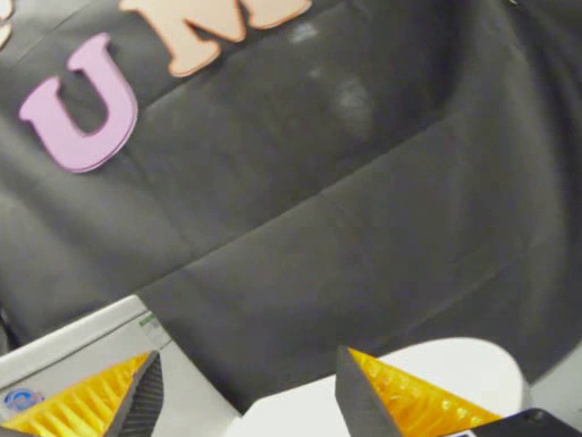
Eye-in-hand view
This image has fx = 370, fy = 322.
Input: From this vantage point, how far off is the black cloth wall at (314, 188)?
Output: Approx. 684 millimetres.
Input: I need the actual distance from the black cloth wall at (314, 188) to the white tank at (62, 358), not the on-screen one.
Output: Approx. 522 millimetres.
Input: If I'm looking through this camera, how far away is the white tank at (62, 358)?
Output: Approx. 351 millimetres.
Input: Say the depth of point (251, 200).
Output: Approx. 692 millimetres.
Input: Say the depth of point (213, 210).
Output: Approx. 698 millimetres.
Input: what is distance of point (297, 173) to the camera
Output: Approx. 684 millimetres.
